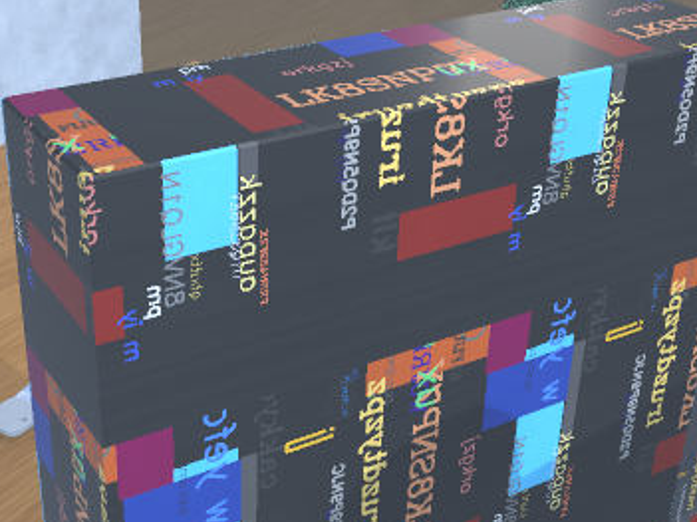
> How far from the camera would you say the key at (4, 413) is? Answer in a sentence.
From where the picture was taken, the key at (4, 413) is about 687 mm away.
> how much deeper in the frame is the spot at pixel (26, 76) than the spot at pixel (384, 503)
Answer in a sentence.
The spot at pixel (26, 76) is more remote from the camera than the spot at pixel (384, 503) by 2028 mm.
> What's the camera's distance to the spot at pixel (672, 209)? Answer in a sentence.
From the viewpoint of this photo, the spot at pixel (672, 209) is 357 mm away.
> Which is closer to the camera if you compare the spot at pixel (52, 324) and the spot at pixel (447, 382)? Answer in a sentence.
Comparing the spot at pixel (52, 324) with the spot at pixel (447, 382), the nearer to the camera is the spot at pixel (52, 324).
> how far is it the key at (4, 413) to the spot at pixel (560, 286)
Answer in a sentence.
The 3D distance between the key at (4, 413) and the spot at pixel (560, 286) comes to 436 mm.
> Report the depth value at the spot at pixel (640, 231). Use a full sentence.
The distance from the camera to the spot at pixel (640, 231) comes out to 353 mm.
